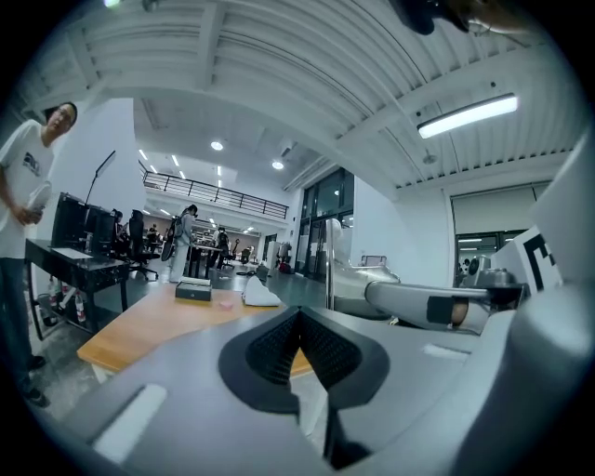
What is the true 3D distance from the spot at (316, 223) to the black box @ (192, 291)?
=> ~17.3 feet
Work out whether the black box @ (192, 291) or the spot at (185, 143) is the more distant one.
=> the spot at (185, 143)
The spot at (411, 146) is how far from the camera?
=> ~4.8 feet
